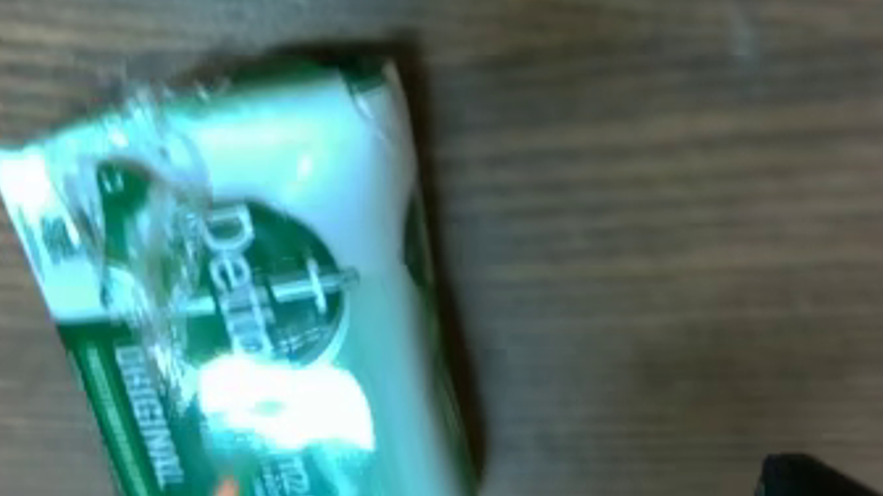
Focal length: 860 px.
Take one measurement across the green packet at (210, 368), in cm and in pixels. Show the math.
Physical size ~ 5.0 cm
Edge pixels: (87, 394), (437, 321)
Apparent size = sqrt((437 - 87)**2 + (394 - 321)**2) = 358 px
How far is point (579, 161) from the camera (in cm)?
13.1
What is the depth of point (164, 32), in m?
0.132
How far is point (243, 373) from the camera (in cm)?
11.8
